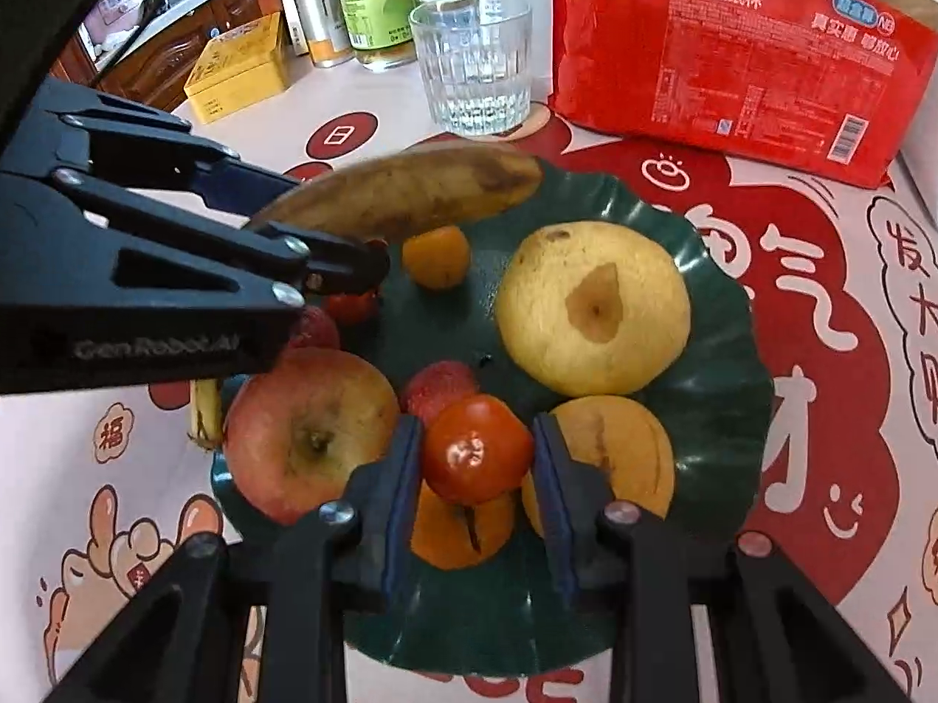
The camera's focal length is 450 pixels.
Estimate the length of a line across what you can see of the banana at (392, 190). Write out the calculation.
Physical size ~ 3.1 cm
Endpoints: (383, 156), (406, 240)
Size in pixels = sqrt((406 - 383)**2 + (240 - 156)**2) = 87 px
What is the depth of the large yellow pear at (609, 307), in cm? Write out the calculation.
Physical size ~ 7.0 cm
Endpoints: (495, 313), (689, 303)
Size in pixels = sqrt((689 - 495)**2 + (313 - 303)**2) = 194 px
Distance from the camera = focal length * physical size / size in pixels = 450 * 7.0 / 194 = 16.2 cm
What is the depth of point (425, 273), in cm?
20.3
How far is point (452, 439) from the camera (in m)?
0.109
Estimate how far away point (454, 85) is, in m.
0.275
